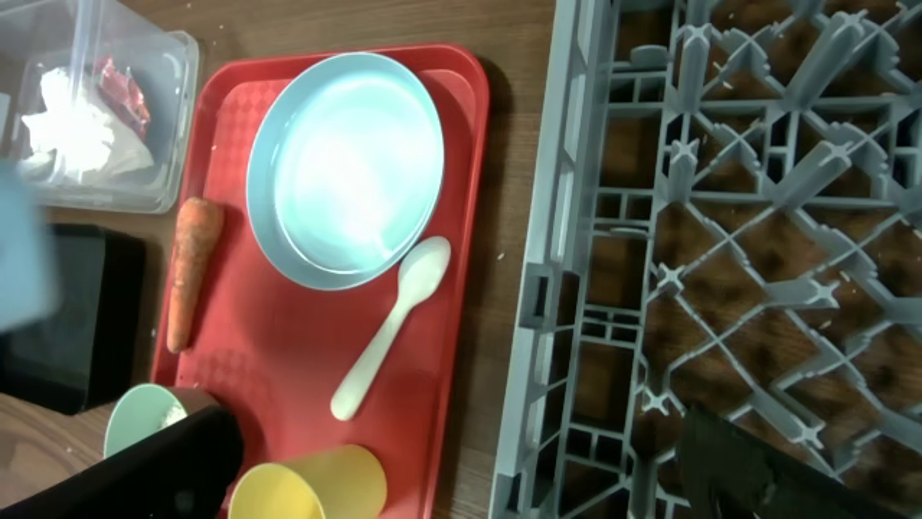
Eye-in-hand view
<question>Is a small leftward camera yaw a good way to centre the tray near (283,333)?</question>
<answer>yes</answer>
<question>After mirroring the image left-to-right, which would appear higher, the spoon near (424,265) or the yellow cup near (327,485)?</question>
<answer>the spoon</answer>
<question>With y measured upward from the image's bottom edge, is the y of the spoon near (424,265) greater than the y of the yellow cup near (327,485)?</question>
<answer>yes</answer>
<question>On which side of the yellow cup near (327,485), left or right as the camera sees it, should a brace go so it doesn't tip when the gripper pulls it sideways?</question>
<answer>right</answer>
